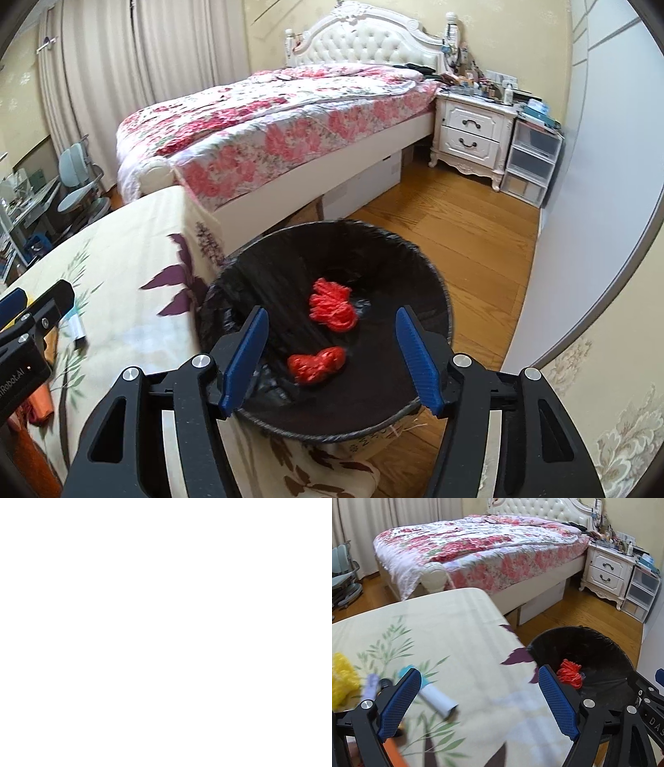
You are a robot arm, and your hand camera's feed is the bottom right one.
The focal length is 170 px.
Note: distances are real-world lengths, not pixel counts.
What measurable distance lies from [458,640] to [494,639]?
54 mm

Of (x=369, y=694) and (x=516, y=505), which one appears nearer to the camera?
(x=369, y=694)

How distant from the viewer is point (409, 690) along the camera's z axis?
90 millimetres

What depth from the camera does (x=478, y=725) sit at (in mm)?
155

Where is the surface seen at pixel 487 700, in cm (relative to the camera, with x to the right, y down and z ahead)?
(-1.1, 7.6, 17.9)

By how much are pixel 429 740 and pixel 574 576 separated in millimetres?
2062

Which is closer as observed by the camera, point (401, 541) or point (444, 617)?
point (444, 617)

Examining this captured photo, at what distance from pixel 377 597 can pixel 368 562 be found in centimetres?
92.8

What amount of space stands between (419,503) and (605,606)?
3.040 m

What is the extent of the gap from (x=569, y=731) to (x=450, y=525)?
7.349 feet

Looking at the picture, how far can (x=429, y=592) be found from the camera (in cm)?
52.8

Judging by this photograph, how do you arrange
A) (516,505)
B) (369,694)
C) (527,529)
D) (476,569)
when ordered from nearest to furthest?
(369,694), (476,569), (527,529), (516,505)

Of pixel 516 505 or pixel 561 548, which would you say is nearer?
pixel 561 548

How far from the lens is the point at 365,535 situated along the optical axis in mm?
1632

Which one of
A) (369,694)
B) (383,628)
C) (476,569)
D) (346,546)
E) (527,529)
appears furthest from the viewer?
(346,546)

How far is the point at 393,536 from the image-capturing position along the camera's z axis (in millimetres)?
1251

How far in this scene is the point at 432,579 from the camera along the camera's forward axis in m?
0.489

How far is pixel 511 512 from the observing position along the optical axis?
2.111m

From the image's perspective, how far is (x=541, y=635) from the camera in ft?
1.162

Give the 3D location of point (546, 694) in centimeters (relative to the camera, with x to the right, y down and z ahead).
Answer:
(3.2, 3.9, 10.0)

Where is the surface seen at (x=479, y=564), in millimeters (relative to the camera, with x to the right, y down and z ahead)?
(-71, -273, 640)

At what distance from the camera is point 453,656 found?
0.224m

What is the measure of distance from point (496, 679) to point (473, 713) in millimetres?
52
